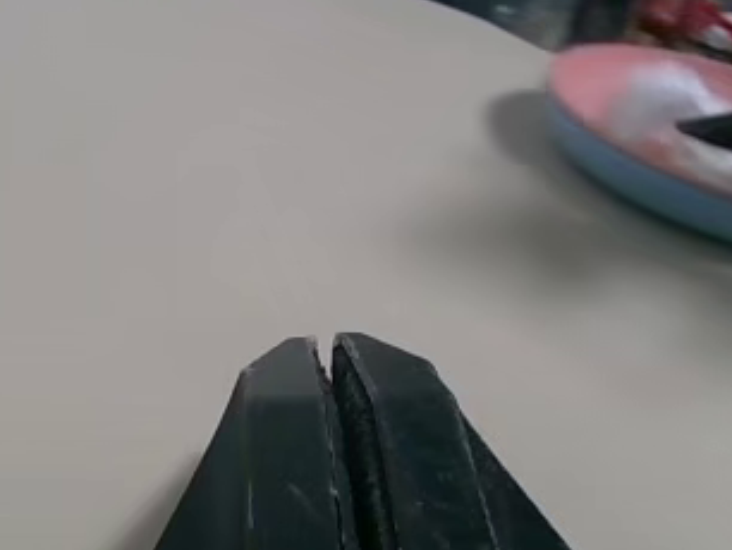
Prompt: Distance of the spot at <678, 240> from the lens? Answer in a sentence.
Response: I'd estimate 42.9 cm.

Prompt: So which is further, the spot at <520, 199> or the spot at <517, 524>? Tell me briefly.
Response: The spot at <520, 199>.

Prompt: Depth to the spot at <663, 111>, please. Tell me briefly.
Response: Maybe 50.7 cm.

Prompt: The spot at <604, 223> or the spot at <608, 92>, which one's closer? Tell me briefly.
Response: the spot at <604, 223>

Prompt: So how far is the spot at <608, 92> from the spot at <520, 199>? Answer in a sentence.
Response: That's roughly 12.2 cm.

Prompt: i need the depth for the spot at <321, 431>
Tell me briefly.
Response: 7.5 cm or so.

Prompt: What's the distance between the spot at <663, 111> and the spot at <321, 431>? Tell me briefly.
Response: Best guess: 46.8 cm.

